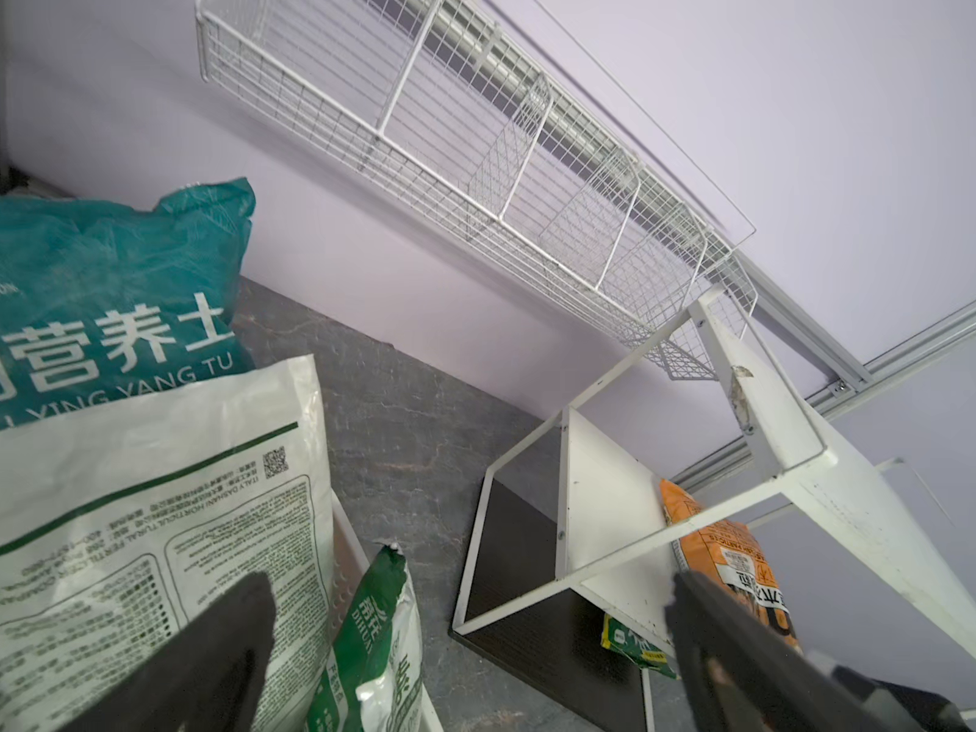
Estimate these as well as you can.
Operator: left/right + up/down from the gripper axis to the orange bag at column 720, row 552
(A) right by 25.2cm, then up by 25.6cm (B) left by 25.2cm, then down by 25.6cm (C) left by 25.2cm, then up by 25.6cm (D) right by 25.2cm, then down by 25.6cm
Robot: D
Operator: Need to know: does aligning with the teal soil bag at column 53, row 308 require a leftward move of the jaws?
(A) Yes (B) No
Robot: A
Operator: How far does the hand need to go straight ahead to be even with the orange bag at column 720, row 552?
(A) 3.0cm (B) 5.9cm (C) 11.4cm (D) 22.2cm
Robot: D
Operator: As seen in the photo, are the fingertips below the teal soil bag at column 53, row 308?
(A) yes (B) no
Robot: A
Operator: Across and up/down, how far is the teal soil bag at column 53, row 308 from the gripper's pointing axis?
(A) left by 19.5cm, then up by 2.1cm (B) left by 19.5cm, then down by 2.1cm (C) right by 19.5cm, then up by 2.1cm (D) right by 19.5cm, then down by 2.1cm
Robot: A
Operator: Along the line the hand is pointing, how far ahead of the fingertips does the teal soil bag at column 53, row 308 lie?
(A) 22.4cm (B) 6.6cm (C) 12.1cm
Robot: C
